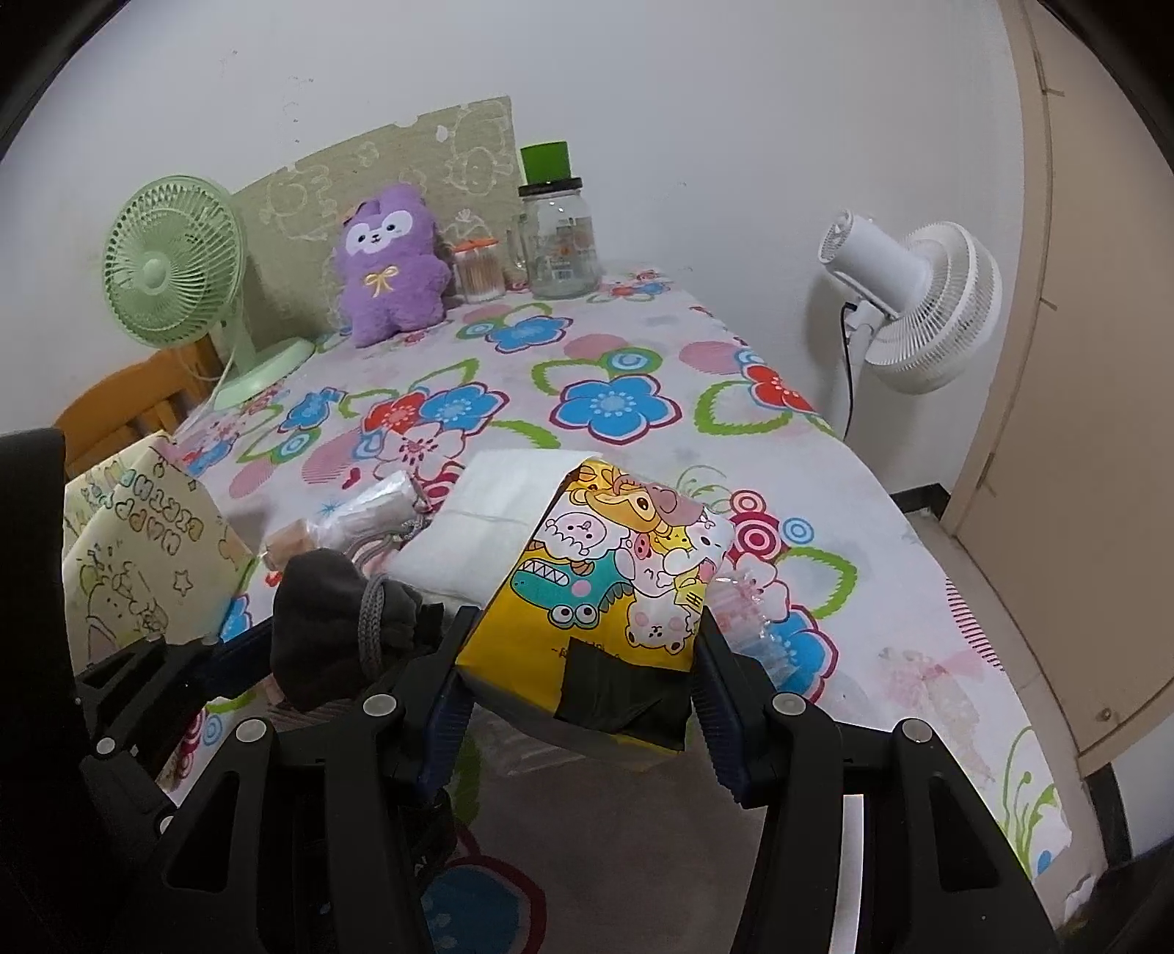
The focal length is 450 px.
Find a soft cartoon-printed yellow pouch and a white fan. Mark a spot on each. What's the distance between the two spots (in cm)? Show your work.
Soft cartoon-printed yellow pouch: pixel (580, 650), depth: about 9.2 cm
White fan: pixel (931, 289), depth: about 43.5 cm
Gap in the image plane: about 58.4 cm
Depth gap = 43.5 - 9.2 = 34.3 cm
Total distance = sqrt(gap in the image plane^2 + depth gap^2) = sqrt(58.4^2 + 34.3^2) = 67.7 cm
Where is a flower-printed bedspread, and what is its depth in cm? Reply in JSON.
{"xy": [629, 372], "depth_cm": 32.3}
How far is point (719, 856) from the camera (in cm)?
10.0
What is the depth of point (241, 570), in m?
0.21
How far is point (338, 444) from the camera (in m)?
0.31
